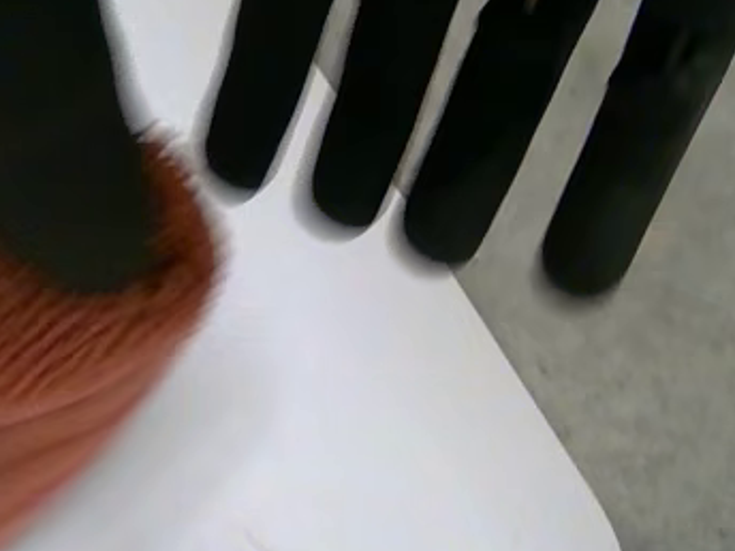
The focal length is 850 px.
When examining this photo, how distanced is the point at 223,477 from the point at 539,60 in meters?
0.203

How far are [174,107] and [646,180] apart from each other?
310mm

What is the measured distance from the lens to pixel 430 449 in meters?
0.445

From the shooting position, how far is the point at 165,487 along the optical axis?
0.873ft

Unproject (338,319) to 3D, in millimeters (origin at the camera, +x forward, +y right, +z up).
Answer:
(433, -15, -23)

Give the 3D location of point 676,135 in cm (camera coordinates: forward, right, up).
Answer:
(12.8, 4.5, 2.0)

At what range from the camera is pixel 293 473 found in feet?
1.078

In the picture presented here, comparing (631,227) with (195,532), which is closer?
(631,227)

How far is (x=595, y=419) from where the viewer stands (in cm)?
63.9

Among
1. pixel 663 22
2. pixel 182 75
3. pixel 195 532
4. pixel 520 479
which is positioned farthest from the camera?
pixel 520 479

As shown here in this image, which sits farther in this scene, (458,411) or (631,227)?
(458,411)

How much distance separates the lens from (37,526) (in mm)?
218

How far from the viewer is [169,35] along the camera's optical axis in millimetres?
437

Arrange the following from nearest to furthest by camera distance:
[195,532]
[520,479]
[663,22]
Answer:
[663,22] → [195,532] → [520,479]

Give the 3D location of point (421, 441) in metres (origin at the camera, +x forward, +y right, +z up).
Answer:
(0.442, 0.028, -0.087)

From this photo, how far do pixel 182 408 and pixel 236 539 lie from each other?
0.049m

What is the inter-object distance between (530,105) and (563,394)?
1.733 ft

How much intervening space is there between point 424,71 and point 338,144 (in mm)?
18

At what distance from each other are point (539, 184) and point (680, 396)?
0.183 metres

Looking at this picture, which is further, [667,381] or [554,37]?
[667,381]

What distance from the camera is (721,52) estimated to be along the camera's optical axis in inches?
4.92

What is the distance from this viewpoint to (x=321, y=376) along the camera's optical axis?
0.386 meters

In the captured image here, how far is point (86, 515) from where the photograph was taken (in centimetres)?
23.4
